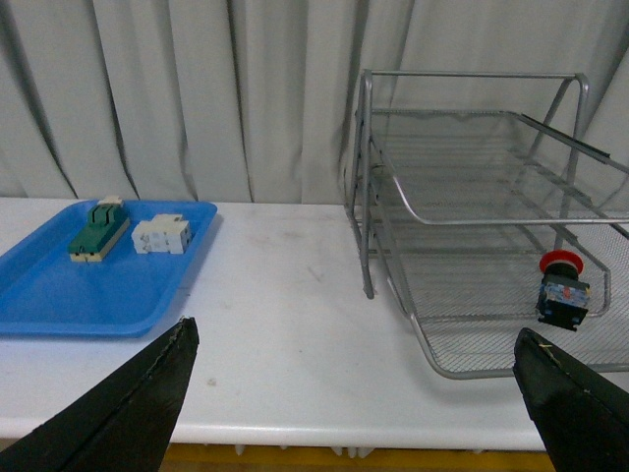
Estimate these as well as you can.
In the real world, how long is the green-and-cream switch block @ (97, 230) (m)?
Answer: 0.119
Which is farther from the spot the photo was taken from, the white terminal block @ (161, 234) or the button?
Answer: white terminal block
distance from camera to the flat blue tray (m)?
Answer: 0.514
